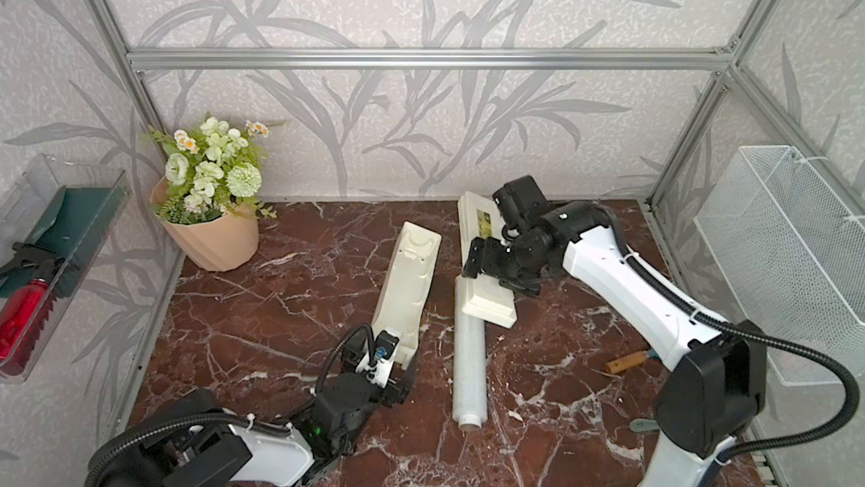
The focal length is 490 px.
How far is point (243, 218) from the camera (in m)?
0.974
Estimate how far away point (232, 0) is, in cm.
89.3
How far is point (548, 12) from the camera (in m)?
0.921
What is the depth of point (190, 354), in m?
0.966
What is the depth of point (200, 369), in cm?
95.0
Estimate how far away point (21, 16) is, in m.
0.726
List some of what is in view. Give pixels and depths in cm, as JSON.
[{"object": "potted white flower plant", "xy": [205, 192], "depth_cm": 87.9}, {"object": "green cloth in tray", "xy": [77, 215], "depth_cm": 77.1}, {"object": "red spray bottle", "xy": [23, 322], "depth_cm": 58.7}]
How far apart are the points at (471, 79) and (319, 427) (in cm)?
74.5
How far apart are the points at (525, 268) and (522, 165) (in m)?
0.550
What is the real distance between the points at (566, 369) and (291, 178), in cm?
78.0
